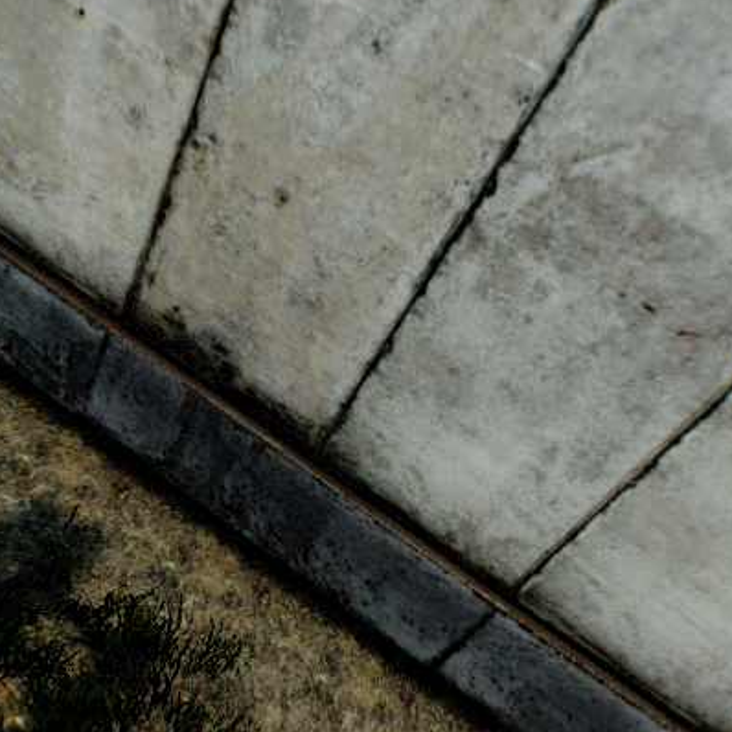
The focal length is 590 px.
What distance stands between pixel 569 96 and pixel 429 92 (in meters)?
0.49

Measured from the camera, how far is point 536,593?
2.81 m

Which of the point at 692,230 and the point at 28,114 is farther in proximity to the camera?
the point at 28,114

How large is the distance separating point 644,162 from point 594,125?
0.70 feet

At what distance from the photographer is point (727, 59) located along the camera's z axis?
1.98 metres

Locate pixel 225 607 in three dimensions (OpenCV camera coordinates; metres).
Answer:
(-0.75, 1.29, 3.00)

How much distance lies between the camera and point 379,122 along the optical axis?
2.36 m

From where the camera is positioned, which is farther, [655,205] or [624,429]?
[624,429]

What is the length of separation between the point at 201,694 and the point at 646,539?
212 cm

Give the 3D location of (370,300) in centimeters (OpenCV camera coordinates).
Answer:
(1, -27, 260)

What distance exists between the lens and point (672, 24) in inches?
78.7

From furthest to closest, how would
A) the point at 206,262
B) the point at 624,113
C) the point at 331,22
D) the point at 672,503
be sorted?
the point at 206,262 → the point at 672,503 → the point at 331,22 → the point at 624,113

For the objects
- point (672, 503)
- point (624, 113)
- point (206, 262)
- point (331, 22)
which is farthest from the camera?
point (206, 262)

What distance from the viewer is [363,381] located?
2.73m

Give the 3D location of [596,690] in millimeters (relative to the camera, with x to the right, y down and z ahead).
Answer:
(1134, 1608, 2831)

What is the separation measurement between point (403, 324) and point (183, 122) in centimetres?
129

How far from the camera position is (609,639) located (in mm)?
2762

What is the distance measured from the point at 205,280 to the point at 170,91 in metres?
0.80

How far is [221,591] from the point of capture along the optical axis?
10.1 ft

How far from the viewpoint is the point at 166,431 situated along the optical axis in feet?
10.4

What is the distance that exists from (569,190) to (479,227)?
341 millimetres

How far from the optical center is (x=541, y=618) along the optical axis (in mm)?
2843
